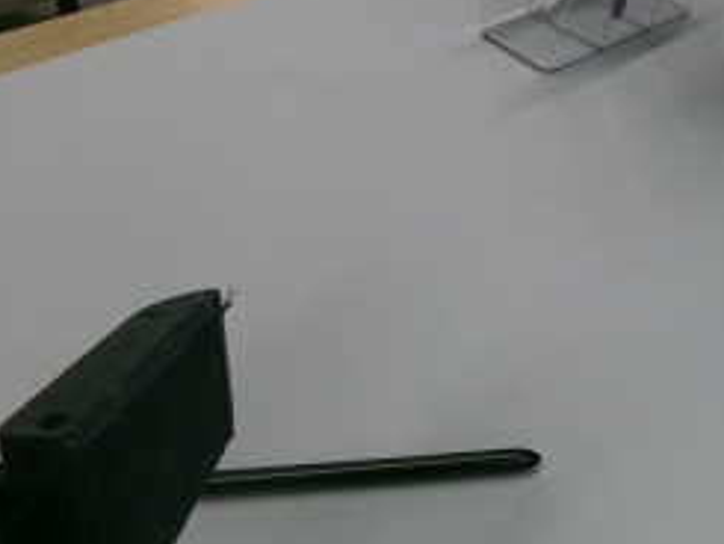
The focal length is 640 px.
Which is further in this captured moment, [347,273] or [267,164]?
[267,164]

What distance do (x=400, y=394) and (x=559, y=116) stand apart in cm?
17.8

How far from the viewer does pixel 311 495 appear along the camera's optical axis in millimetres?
192

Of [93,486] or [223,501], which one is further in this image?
[223,501]

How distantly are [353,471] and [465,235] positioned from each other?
0.366ft

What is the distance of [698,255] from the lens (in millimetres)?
246

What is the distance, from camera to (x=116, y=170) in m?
0.305

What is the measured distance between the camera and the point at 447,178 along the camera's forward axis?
0.287 meters

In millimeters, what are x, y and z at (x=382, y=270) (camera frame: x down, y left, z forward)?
(-1, -9, 252)

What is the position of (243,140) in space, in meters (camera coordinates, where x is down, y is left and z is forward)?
(-0.063, 0.055, 0.314)

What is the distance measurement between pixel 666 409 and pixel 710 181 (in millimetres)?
127

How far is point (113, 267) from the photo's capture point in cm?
26.3

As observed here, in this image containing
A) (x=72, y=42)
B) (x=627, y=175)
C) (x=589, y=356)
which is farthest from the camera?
(x=72, y=42)

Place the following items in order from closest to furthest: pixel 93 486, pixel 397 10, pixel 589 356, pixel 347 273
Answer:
pixel 93 486 < pixel 589 356 < pixel 347 273 < pixel 397 10

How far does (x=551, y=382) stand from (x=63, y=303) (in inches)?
7.15

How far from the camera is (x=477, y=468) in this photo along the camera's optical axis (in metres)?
0.192

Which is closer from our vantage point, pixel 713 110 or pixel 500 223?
pixel 500 223

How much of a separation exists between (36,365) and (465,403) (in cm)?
14.8

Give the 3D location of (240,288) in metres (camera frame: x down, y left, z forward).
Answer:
(0.006, 0.045, 0.250)

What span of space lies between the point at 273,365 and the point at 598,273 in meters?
0.128

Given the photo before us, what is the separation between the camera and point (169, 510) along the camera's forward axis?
0.084m

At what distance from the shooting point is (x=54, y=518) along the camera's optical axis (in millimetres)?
68

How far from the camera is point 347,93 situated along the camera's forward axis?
1.107 feet
